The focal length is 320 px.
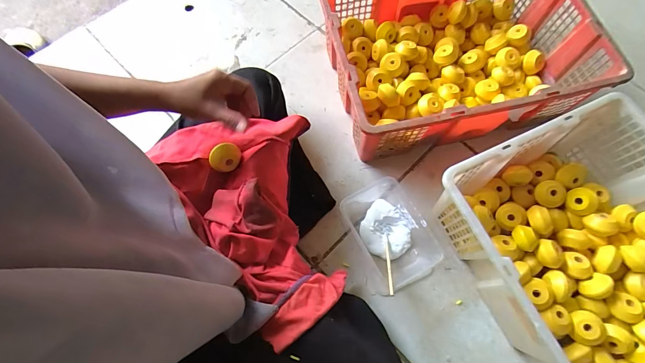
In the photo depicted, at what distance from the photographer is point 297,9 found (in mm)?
788

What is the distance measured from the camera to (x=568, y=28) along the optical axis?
0.650 m

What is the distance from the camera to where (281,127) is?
0.529m

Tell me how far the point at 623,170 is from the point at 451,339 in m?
0.425

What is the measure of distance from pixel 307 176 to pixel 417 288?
30.0 cm

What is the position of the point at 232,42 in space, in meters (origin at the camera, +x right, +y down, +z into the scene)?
(-0.211, -0.325, 0.756)

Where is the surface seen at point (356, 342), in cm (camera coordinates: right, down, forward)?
(4.7, 22.3, 44.7)

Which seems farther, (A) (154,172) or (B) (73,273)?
(A) (154,172)

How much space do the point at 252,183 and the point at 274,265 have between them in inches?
5.16

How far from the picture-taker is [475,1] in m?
0.736

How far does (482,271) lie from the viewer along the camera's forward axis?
576 millimetres

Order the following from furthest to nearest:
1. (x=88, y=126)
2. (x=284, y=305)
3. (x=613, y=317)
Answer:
1. (x=613, y=317)
2. (x=284, y=305)
3. (x=88, y=126)

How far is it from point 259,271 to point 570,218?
0.562 metres

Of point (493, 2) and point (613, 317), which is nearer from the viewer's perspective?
point (613, 317)

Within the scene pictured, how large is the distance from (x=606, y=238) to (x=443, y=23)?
52.9 cm

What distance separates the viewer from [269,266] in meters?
0.496

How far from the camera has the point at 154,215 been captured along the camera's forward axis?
365 mm

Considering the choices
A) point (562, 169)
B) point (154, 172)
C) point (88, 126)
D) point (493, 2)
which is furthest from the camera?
point (493, 2)

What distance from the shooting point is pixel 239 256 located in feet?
1.555

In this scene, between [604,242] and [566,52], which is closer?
[604,242]

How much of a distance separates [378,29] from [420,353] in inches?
24.67

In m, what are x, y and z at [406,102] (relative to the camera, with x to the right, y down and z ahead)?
(0.162, -0.153, 0.624)

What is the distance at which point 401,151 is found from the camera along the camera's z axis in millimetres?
659
